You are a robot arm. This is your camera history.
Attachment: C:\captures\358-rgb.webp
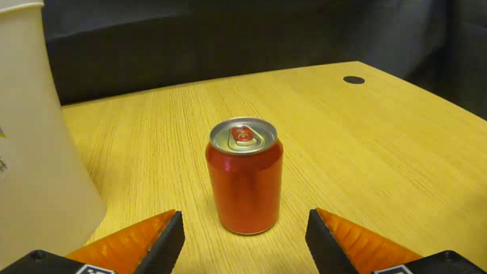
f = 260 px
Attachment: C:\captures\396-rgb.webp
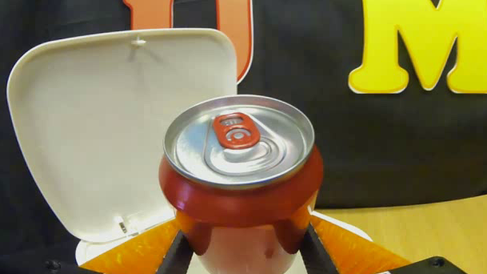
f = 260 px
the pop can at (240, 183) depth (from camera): 7.3 centimetres.
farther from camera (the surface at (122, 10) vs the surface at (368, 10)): The surface at (122, 10).
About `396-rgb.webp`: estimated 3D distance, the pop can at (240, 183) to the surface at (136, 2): 55.4 centimetres.
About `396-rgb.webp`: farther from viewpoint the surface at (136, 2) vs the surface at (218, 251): The surface at (136, 2).
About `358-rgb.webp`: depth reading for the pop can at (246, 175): 17.6 centimetres.
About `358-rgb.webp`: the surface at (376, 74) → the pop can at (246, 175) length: 51.5 centimetres.
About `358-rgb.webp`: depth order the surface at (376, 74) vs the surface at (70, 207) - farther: The surface at (376, 74).
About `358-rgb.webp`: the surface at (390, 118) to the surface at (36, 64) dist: 46.6 centimetres.
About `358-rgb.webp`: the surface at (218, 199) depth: 20.6 centimetres.
